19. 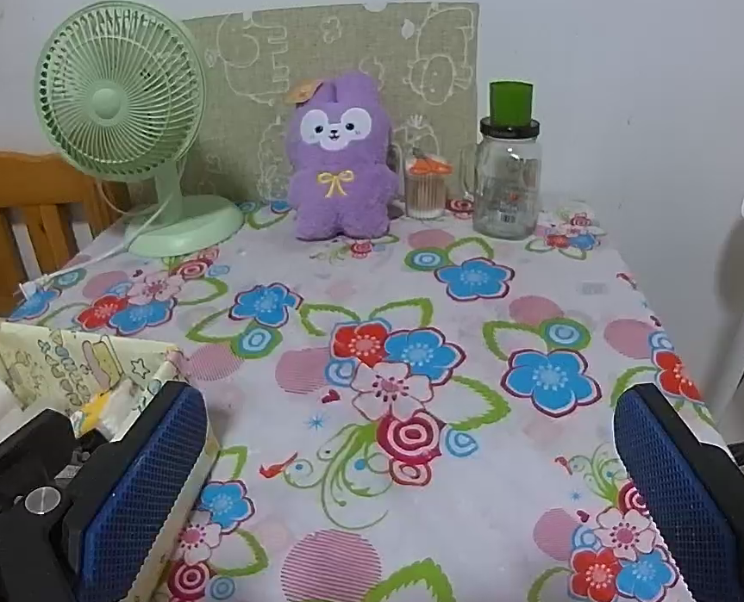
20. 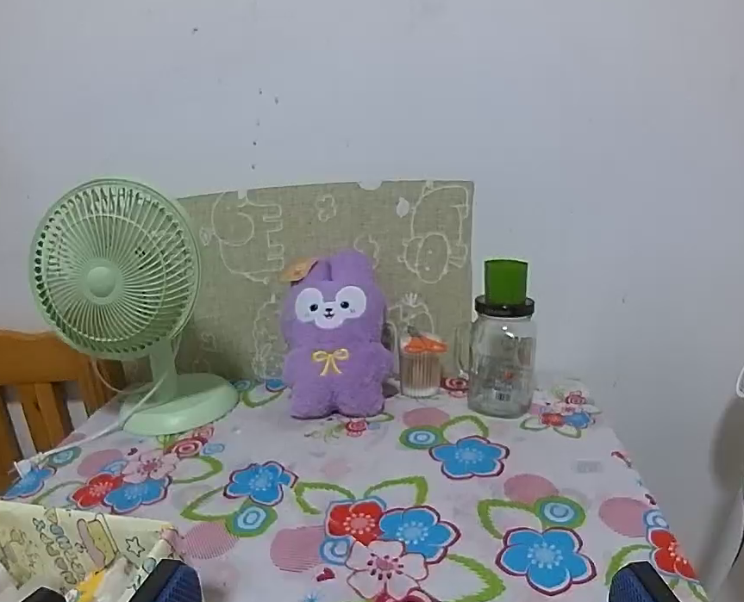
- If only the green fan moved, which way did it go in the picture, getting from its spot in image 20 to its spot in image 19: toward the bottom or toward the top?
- toward the top
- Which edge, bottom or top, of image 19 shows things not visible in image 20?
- bottom
